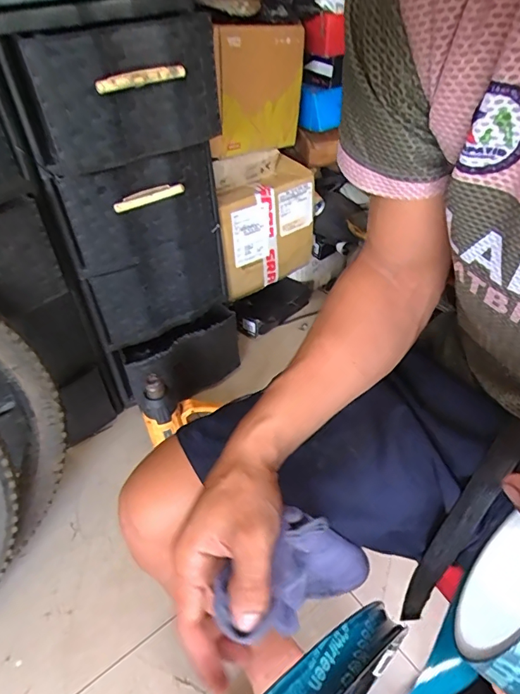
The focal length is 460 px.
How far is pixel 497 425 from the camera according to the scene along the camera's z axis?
15.51 inches

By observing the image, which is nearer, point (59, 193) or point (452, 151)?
point (452, 151)

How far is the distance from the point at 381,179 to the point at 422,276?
0.387ft

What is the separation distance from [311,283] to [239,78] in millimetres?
678

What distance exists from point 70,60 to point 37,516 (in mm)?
785

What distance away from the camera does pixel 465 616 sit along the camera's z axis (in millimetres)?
224

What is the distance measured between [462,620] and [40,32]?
926 mm

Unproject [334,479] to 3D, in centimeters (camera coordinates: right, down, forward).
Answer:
(7.1, 12.7, 43.8)

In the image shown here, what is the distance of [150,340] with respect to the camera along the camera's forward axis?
1.086 meters

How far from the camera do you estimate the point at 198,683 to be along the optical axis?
0.743 meters

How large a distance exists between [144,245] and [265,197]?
31.1 centimetres

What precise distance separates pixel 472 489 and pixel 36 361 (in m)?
0.679

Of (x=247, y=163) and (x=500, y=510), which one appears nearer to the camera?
(x=500, y=510)

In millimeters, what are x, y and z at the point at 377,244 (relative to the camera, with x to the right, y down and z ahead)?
(101, -88, 392)

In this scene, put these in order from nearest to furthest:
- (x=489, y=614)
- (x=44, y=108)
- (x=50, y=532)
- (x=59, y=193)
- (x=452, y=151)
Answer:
(x=489, y=614), (x=452, y=151), (x=44, y=108), (x=59, y=193), (x=50, y=532)

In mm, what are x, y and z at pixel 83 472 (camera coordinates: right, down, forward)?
(-405, 287, 1043)

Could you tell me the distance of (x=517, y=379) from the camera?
38.1 cm

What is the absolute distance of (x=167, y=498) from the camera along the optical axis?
0.438 metres

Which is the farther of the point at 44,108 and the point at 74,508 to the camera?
the point at 74,508

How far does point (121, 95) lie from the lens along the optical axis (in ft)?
2.210

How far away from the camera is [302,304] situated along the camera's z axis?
145.1cm

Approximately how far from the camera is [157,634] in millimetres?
801

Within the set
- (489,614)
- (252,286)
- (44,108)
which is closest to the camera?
(489,614)
